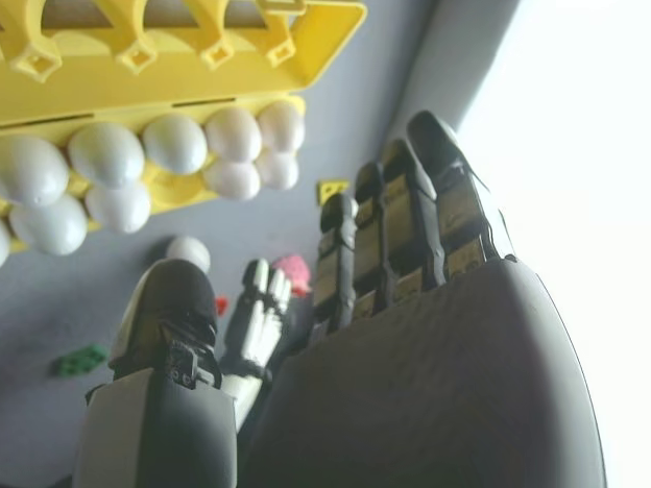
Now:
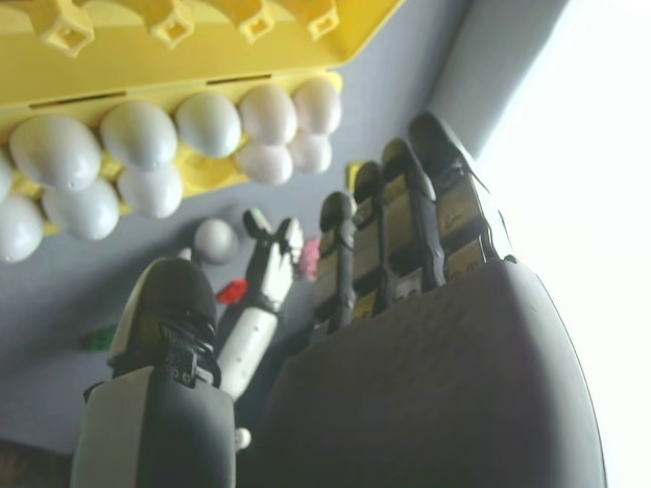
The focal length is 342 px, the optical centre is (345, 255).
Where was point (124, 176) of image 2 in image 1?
[92, 194]
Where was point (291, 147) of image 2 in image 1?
[258, 165]
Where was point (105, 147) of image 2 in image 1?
[73, 165]
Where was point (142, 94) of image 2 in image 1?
[109, 116]
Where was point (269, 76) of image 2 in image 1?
[233, 99]
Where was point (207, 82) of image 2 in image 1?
[172, 105]
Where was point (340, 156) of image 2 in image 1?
[308, 174]
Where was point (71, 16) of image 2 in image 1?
[39, 44]
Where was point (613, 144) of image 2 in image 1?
[557, 158]
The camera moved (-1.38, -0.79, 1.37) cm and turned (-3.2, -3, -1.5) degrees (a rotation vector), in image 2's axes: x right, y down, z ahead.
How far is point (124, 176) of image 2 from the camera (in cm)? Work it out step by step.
Same point in image 1: (92, 194)
Lens distortion: small
Corrected for the turn = (92, 194) rotated by (3.2, 3, 1.5) degrees = (118, 170)
Shift in x = 118 - 124 = -6 px, too small to triangulate
Depth by eye: about 22.2 cm
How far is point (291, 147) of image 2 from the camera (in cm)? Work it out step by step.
Same point in image 1: (258, 165)
Lens distortion: small
Corrected for the turn = (258, 165) rotated by (3.2, 3, 1.5) degrees = (278, 143)
Shift in x = 278 - 291 = -13 px
Pixels from centre = 278 - 345 = -67 px
Depth = (focal length * move right - pixels from centre * move ahead) / shift = (342 * (-1.38) - (-67) * 1.37) / (-13) = (-471.96 - (-91.79)) / (-13) = -380.17 / (-13) = 29.2 cm
